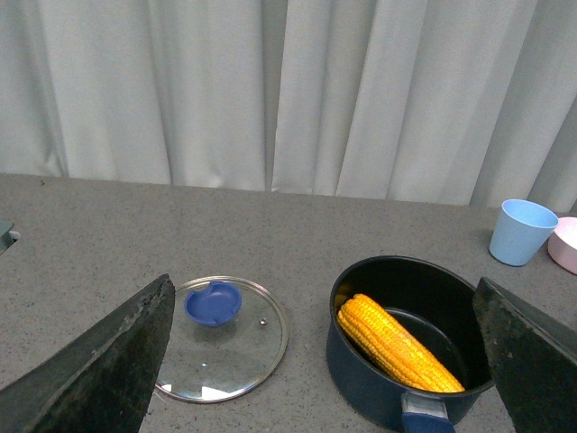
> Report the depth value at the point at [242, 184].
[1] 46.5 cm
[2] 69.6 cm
[2]
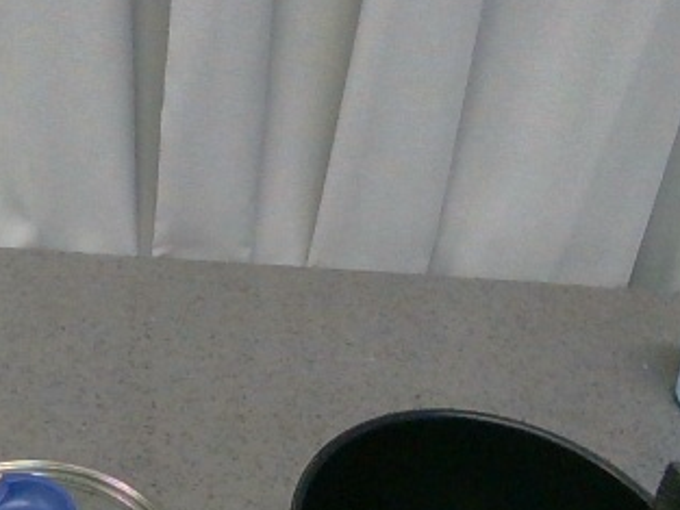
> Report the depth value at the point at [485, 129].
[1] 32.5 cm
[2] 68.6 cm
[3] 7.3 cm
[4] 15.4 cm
[2]
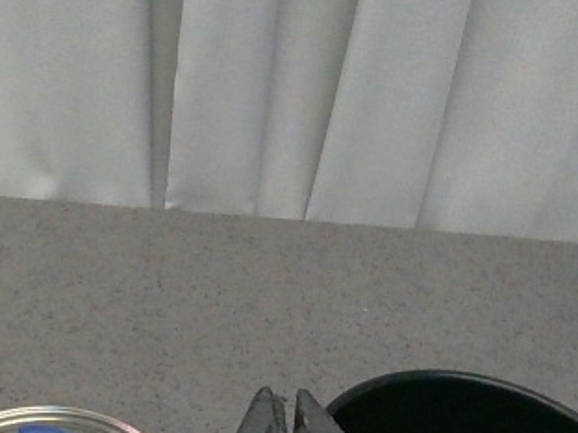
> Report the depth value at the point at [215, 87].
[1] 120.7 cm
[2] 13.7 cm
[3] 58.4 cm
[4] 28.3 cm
[3]
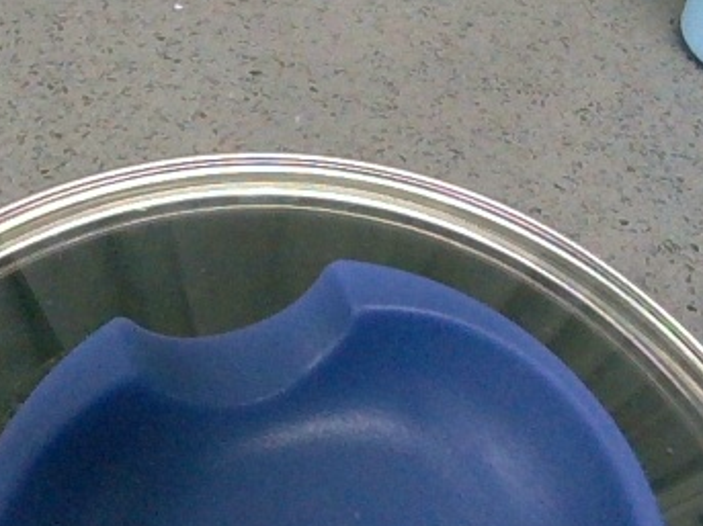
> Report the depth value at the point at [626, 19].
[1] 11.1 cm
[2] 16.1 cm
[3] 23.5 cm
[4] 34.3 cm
[4]
